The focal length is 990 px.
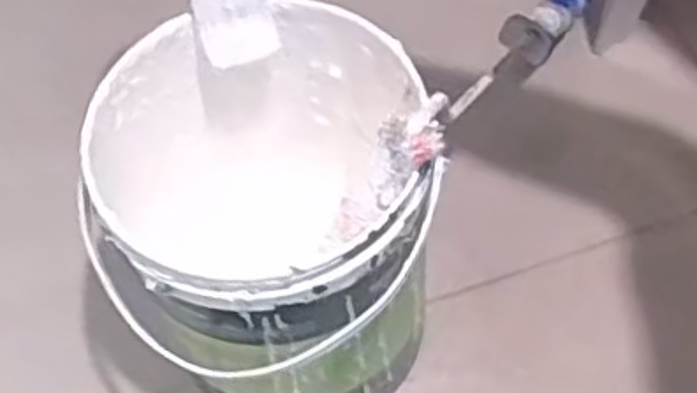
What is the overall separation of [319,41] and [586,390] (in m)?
0.279

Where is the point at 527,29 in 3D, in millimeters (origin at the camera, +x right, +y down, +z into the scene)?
(123, -115, 689)

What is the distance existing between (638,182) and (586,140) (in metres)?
0.050

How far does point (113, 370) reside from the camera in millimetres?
638

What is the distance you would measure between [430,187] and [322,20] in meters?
0.113

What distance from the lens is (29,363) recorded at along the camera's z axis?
66.2cm

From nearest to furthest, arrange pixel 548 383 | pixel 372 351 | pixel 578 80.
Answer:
pixel 372 351
pixel 548 383
pixel 578 80

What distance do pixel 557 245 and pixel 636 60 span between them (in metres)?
0.176

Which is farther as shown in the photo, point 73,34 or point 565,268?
point 73,34

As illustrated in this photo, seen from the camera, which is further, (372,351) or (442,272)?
(442,272)

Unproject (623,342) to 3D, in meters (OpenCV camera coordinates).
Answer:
(0.180, 0.095, 0.639)

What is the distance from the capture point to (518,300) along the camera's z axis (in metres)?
0.663

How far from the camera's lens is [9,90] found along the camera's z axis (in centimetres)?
79.4

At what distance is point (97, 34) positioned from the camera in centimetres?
82.6

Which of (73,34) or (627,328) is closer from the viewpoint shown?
(627,328)

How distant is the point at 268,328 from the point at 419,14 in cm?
37.0

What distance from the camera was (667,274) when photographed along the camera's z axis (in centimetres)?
66.0

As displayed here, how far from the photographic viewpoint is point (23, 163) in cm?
75.6

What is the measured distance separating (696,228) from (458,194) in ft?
0.542

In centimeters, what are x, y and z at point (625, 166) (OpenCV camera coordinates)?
(19.9, -2.1, 71.1)

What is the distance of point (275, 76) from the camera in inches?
22.87

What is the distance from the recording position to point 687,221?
0.683 metres

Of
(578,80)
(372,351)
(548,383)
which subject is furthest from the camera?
(578,80)
